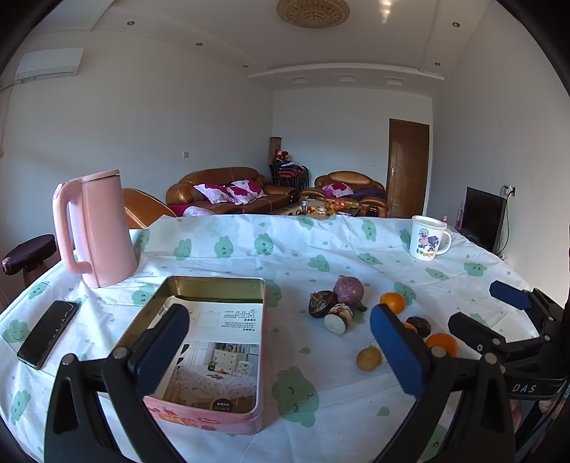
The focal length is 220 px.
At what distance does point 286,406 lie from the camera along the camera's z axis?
16.4 centimetres

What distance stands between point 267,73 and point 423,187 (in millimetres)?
3844

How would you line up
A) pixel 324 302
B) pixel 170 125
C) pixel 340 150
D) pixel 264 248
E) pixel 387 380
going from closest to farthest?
pixel 387 380, pixel 324 302, pixel 264 248, pixel 170 125, pixel 340 150

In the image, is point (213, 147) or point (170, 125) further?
point (213, 147)

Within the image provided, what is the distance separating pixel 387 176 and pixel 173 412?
4677mm

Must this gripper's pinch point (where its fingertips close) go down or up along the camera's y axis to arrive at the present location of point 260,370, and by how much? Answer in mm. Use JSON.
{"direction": "down", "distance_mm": 70}

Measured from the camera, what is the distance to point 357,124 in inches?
150.06

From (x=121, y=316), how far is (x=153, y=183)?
260.4 centimetres

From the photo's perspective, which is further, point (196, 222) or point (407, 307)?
point (196, 222)

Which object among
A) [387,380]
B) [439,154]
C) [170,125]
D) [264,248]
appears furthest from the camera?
[439,154]

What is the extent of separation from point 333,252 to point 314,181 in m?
4.346

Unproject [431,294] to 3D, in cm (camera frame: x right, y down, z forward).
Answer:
(28.2, 9.4, 32.4)

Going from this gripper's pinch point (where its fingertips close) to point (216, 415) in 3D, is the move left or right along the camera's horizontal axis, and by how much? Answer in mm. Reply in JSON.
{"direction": "left", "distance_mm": 44}

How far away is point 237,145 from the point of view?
11.896 ft

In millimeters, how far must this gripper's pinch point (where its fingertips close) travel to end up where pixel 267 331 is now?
157

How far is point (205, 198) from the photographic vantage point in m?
2.520

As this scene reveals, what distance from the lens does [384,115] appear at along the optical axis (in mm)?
3519

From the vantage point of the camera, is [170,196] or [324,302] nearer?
[324,302]

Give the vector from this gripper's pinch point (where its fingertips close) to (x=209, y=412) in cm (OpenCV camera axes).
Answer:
(-4.9, 8.4, -1.6)

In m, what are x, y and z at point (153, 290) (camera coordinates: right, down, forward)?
(-0.215, 0.080, 0.323)

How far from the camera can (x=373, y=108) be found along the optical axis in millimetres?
3552

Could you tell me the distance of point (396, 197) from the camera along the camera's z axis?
3.937 meters

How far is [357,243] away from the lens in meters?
0.534

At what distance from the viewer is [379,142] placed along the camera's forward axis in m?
3.757

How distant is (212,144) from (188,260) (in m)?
3.217

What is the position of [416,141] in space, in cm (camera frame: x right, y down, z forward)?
(279.6, -207.2, 340.8)

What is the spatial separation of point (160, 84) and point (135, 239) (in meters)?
2.760
